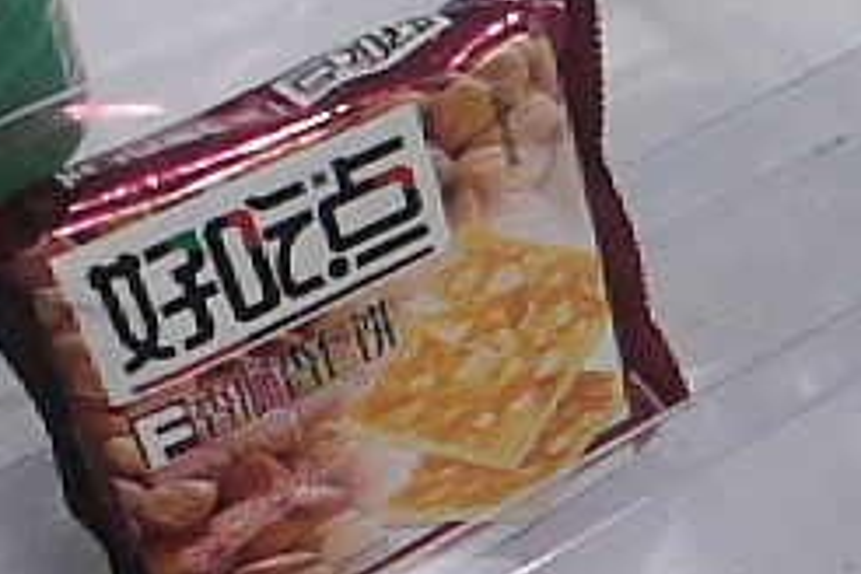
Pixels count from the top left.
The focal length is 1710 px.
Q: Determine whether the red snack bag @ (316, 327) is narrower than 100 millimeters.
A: no
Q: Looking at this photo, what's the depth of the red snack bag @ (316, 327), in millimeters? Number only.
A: 357
